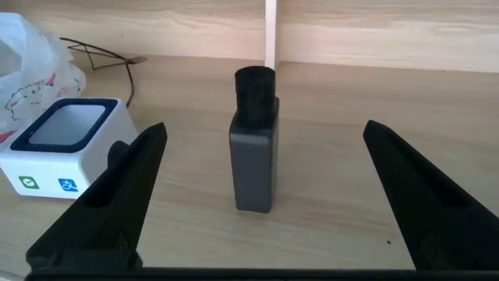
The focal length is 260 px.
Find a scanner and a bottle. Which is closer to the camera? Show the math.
Scanner: at (59, 144), depth ~ 26.5 cm
Bottle: at (253, 160), depth ~ 21.2 cm
Comparison: 21.2 < 26.5
Closer: bottle
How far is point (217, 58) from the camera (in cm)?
57.5
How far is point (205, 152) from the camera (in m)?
0.34
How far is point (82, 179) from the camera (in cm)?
26.0
